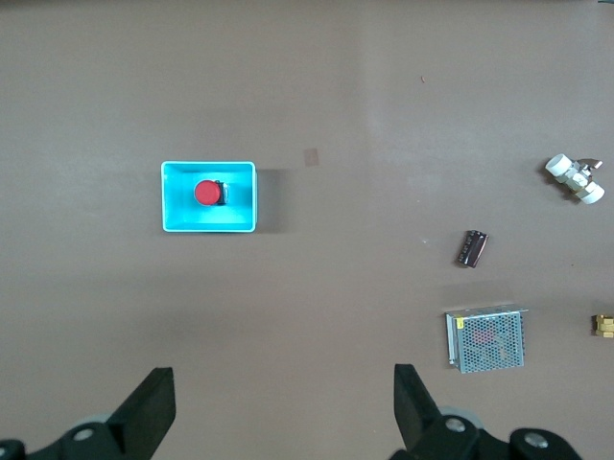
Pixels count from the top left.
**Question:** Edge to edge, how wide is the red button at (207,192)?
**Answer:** The width of the red button at (207,192) is 1.5 in.

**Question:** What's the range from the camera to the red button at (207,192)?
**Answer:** The distance from the camera to the red button at (207,192) is 22.2 in.

